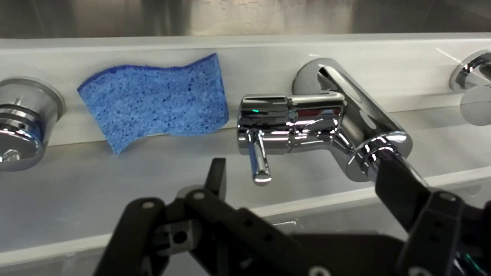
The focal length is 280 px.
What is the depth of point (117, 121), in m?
0.228
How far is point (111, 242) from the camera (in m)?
0.089
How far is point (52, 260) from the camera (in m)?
0.189
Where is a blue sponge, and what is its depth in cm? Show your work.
Position in the image: (157, 103)
Opposite edges: (92, 115), (222, 86)
Span in the image = √((222 - 92)² + (115 - 86)²) = 133 px
Actual span ≈ 10.4 cm
Depth = focal length · actual span / span in the image = 280 · 10.4 / 133 = 21.9 cm
